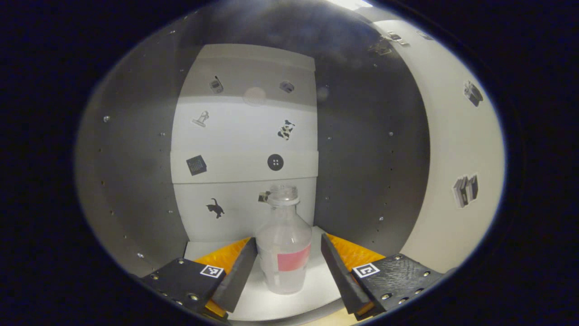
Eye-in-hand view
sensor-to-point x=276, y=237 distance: 4.7 inches
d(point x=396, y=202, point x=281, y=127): 12.0 inches
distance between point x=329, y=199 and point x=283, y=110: 11.1 inches
